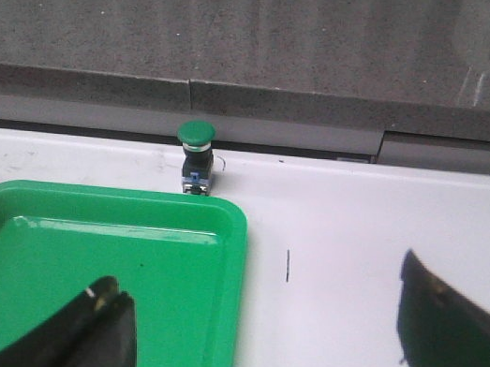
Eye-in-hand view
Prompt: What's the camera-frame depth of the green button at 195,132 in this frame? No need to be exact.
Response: 47 cm

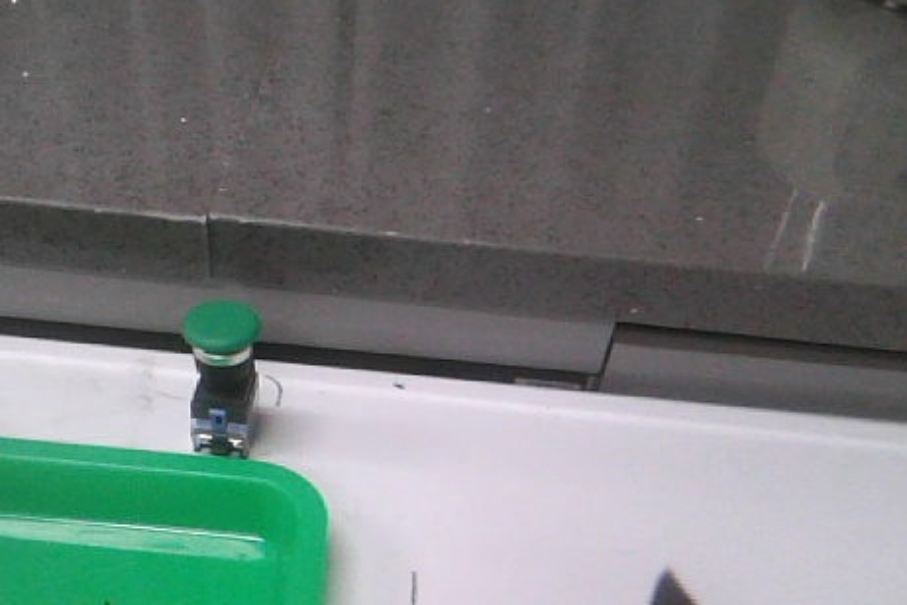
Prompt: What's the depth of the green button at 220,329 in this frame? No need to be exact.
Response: 47 cm

